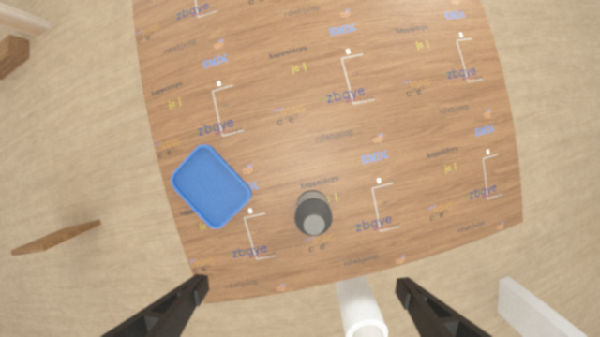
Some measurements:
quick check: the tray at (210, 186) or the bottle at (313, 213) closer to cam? the bottle
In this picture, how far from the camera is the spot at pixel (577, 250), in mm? 1453 millimetres
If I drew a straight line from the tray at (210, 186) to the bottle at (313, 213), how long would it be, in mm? 217 millimetres
